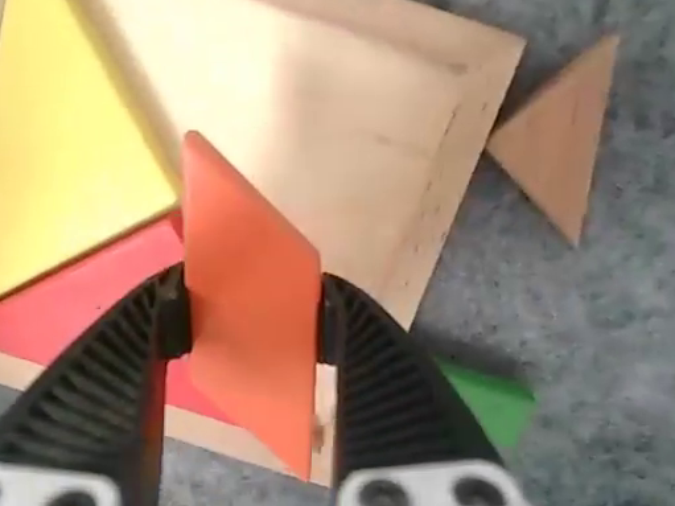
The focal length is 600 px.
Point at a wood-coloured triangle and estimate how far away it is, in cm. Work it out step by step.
Pixel: (555, 134)
Endpoints: (503, 122), (599, 141)
Span in pixels = sqrt((599 - 503)^2 + (141 - 122)^2) = 98 px
True span: about 2.1 cm
Distance from the camera = focal length * true span / span in pixels = 600 * 2.1 / 98 = 12.9 cm
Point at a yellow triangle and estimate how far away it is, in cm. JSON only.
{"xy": [46, 140], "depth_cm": 14.7}
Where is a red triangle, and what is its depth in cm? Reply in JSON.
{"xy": [64, 312], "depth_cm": 15.6}
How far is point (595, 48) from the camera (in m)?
0.130
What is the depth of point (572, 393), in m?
0.155
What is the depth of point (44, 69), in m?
0.143
